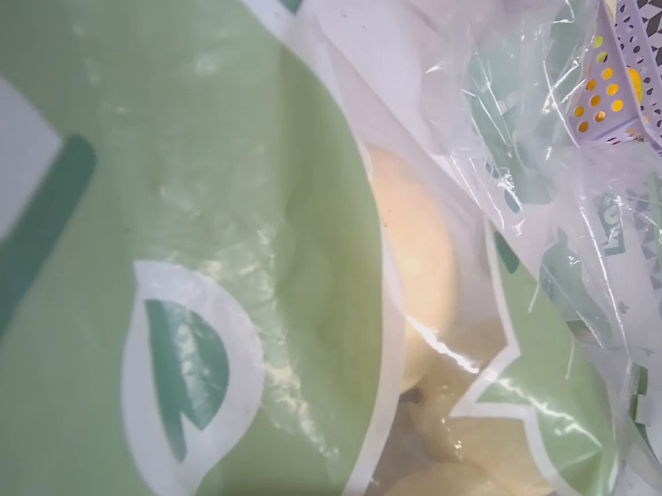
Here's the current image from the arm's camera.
[request] how far away is the spot at pixel (442, 112) from the camera in this shot
Reply in plain English.
[reply] I'd estimate 278 mm.
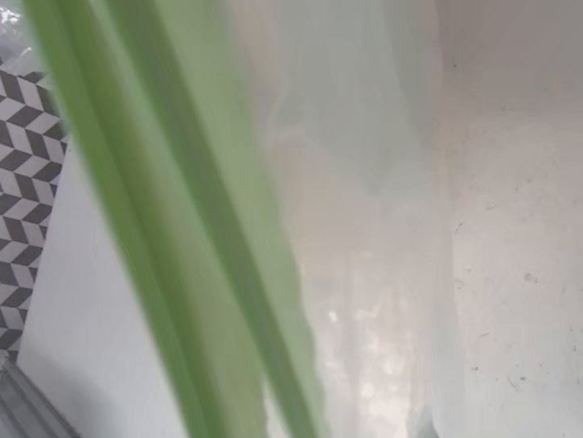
[request] how far away is the spot at pixel (539, 245) from the camera in this shot
Reply in plain English.
[reply] I'd estimate 210 mm.
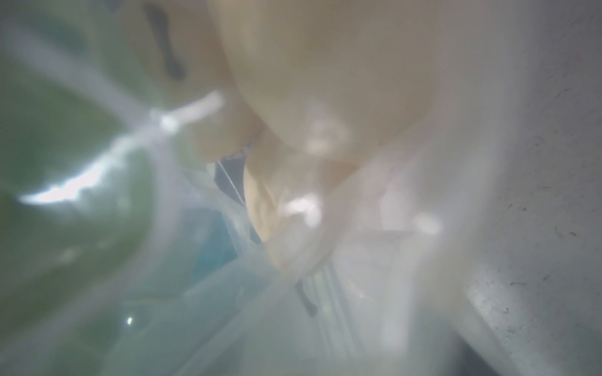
[request] how far away is the spot at pixel (553, 49) from the camera in this shot
Reply in plain English.
[reply] I'd estimate 117 mm.
